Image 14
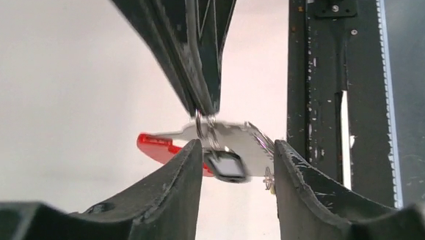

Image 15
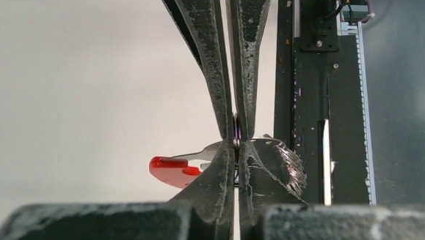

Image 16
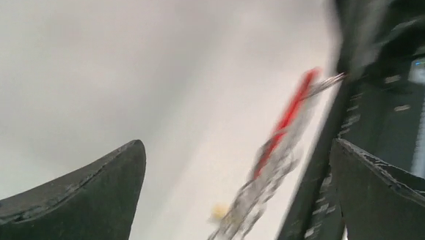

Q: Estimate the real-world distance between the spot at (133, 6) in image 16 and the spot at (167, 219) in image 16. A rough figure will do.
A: around 0.39 m
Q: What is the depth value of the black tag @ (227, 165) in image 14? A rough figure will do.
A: around 0.16 m
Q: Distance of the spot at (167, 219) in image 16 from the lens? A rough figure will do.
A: around 0.44 m
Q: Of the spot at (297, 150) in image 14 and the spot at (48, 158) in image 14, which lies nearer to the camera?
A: the spot at (297, 150) in image 14
